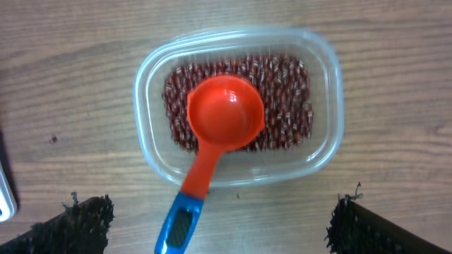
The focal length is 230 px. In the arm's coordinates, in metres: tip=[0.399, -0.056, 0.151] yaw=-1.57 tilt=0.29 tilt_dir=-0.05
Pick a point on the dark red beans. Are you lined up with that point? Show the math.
Dark red beans: at (286, 92)
Spot straight below the gripper: (222, 154)
Offset right in the image ≈ 0.057 m
Offset up in the image ≈ 0.049 m
Image right, in the arm's axes = (cos(yaw), sin(yaw)) = (cos(-1.57), sin(-1.57)) = (0.001, -1.000)
Image up, in the arm's axes = (-sin(yaw), cos(yaw)) = (1.000, 0.001)
Move = offset right × image right + offset up × image up = 0.057 × (0.001, -1.000) + 0.049 × (1.000, 0.001) = (0.049, -0.057) m
Target = tip + move = (0.399, -0.056) + (0.049, -0.057) = (0.448, -0.113) m
Length of the move = √(0.049² + (-0.057)²) = 0.075 m
Lined up (within 0.02 m)? 0.075 ≥ 0.02, so no
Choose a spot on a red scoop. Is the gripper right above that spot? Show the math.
Red scoop: at (224, 116)
Spot straight below the gripper: (222, 154)
Offset right in the image ≈ 0.002 m
Offset up in the image ≈ 0.028 m
Image right, in the arm's axes = (cos(yaw), sin(yaw)) = (cos(-1.57), sin(-1.57)) = (0.001, -1.000)
Image up, in the arm's axes = (-sin(yaw), cos(yaw)) = (1.000, 0.001)
Move = offset right × image right + offset up × image up = 0.002 × (0.001, -1.000) + 0.028 × (1.000, 0.001) = (0.028, -0.002) m
Target = tip + move = (0.399, -0.056) + (0.028, -0.002) = (0.427, -0.058) m
Length of the move = √(0.028² + (-0.002)²) = 0.028 m
Lined up (within 0.02 m)? 0.028 ≥ 0.02, so no
